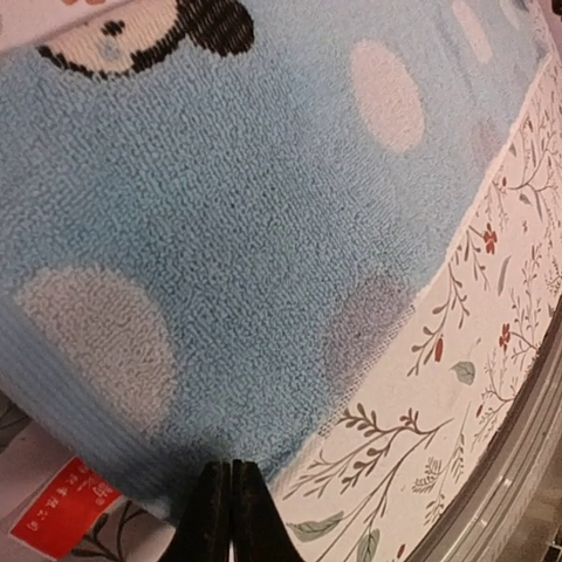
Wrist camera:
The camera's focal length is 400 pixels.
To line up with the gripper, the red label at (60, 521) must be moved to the right in this image.
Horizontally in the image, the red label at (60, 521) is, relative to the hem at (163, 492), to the left.
